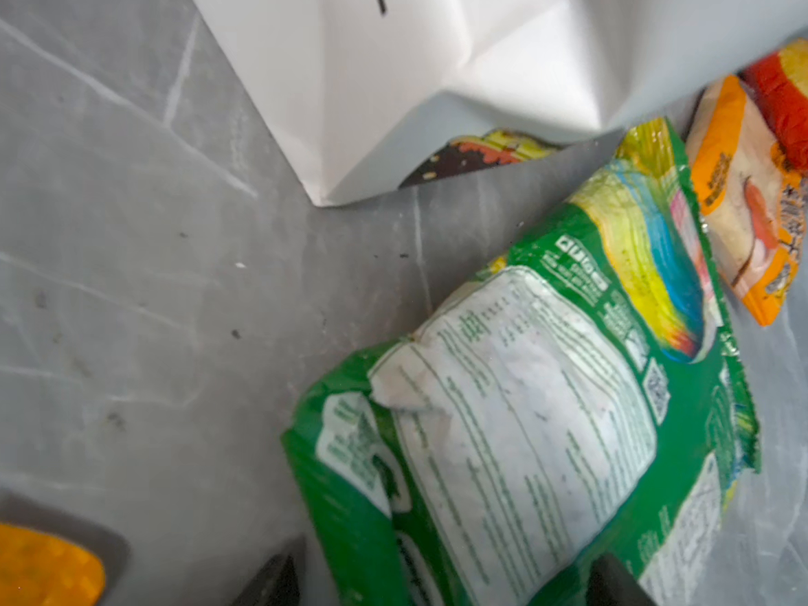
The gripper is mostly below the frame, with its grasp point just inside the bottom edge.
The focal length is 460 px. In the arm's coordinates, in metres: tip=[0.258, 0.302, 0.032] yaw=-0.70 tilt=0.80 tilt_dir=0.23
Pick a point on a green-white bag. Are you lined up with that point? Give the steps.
Green-white bag: pixel (541, 435)
Going straight down, the gripper lands at: (435, 580)
Error right in the image ≈ 0.018 m
Error up in the image ≈ 0.027 m
Image right, in the arm's axes = (cos(yaw), sin(yaw)) = (cos(-0.70), sin(-0.70)) = (0.765, -0.644)
Image up, in the arm's axes = (-sin(yaw), cos(yaw)) = (0.644, 0.765)
Move = error right × image right + error up × image up = 0.018 × (0.765, -0.644) + 0.027 × (0.644, 0.765) = (0.031, 0.009) m
New position = tip + move = (0.258, 0.302) + (0.031, 0.009) = (0.289, 0.311) m
Length of the move = √(0.031² + 0.009²) = 0.032 m
Lined up (within 0.02 m)? 0.032 ≥ 0.02, so no
